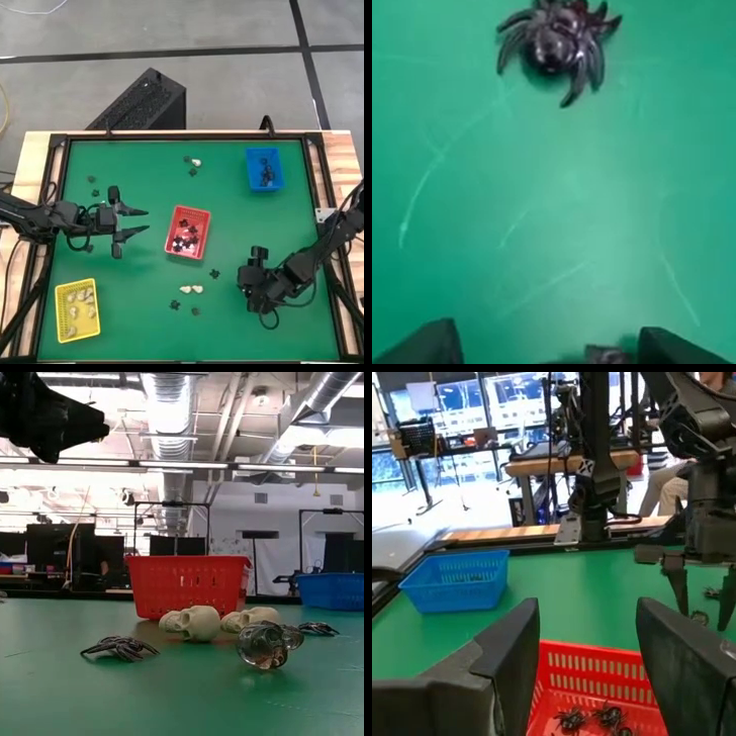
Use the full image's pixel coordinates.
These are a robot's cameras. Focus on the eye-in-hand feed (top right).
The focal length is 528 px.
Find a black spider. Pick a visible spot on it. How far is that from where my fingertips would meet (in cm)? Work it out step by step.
Where the fingertips would meet: at (551, 347), depth ≈ 10.9 cm
Black spider: at (559, 36), depth ≈ 12.0 cm
Forward = object depth − fingertip depth = 12.0 − 10.9 = 1.1 cm
Right of the fingertips ≈ 0.3 cm
Down from the fingertips ≈ -6.9 cm
Distance = √(forward² + right² + down²) = √(1.1² + 0.3² + (-6.9)²) = 7.0 cm
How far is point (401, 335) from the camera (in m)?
0.103
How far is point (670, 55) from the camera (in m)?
0.122
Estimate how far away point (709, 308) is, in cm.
10.6
